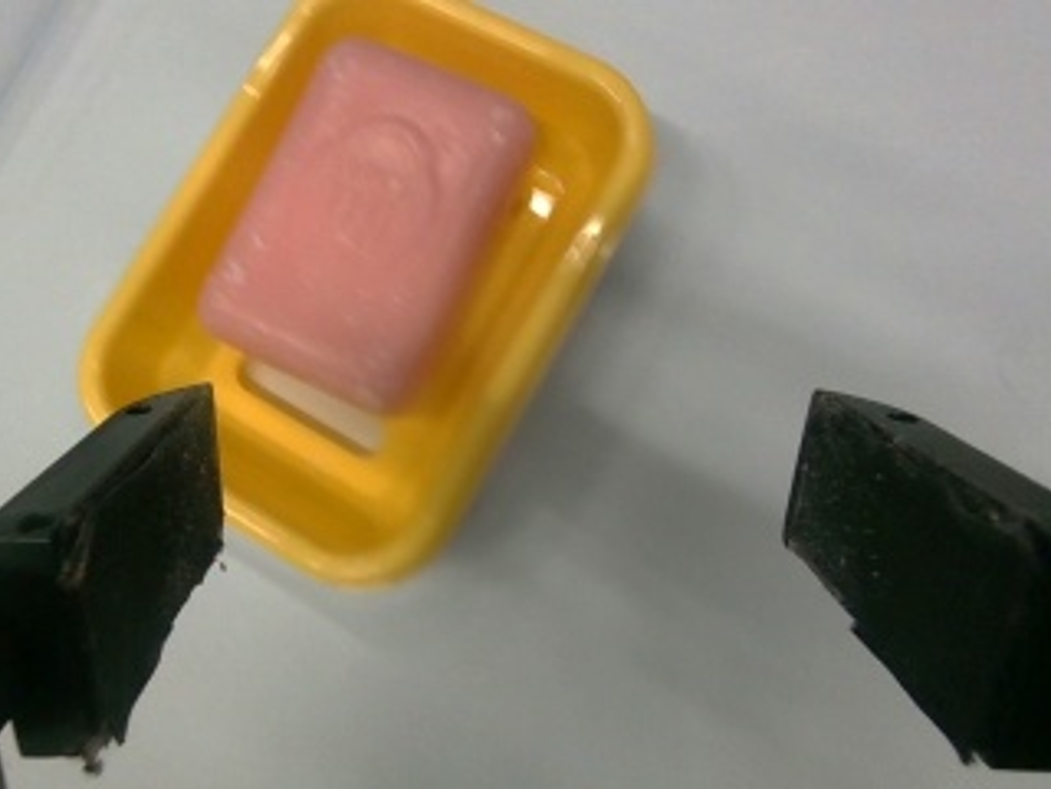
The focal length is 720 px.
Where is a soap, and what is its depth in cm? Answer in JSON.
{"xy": [372, 248], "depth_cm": 15.3}
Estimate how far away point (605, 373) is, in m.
0.186
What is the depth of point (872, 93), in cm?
18.9
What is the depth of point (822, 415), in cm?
9.1
